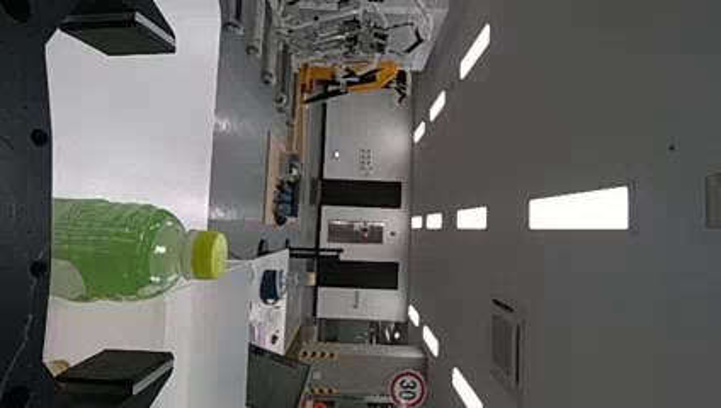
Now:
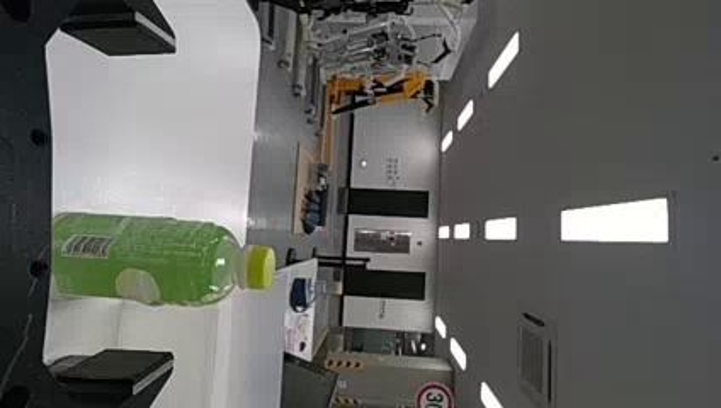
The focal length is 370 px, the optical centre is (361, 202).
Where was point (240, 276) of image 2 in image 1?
[184, 264]
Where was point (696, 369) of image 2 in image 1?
[650, 348]
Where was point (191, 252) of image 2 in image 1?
[123, 238]
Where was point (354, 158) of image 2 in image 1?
[327, 149]
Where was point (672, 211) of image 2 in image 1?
[632, 200]
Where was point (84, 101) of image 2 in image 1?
out of view
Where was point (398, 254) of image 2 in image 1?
[371, 244]
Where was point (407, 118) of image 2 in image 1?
[379, 108]
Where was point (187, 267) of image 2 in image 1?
[119, 256]
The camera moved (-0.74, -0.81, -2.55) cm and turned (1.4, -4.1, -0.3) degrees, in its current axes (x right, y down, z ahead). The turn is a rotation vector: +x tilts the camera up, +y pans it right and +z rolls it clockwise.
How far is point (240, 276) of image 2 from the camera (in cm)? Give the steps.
Match in image 1: (184, 264)
Lens distortion: small
Corrected for the turn = (184, 264) rotated by (-1.4, 4.1, 0.3) degrees = (215, 270)
Disparity in x = 215 - 240 = -25 px
Pixels from centre = 215 - 361 = -146 px
Depth = (focal length * move right - pixels from centre * move ahead) / disparity = (370 * (-0.74) - (-146) * (-2.55)) / (-25) = (-273.8 - 372.3) / (-25) = -646.1 / (-25) = 25.8 cm
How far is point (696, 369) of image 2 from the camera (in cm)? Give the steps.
Match in image 1: (650, 348)
Lens distortion: small
Corrected for the turn = (650, 348) rotated by (-1.4, 4.1, 0.3) degrees = (698, 370)
Disparity in x = 698 - 696 = 2 px, too small to triangulate
Estimated depth ~ 163.2 cm
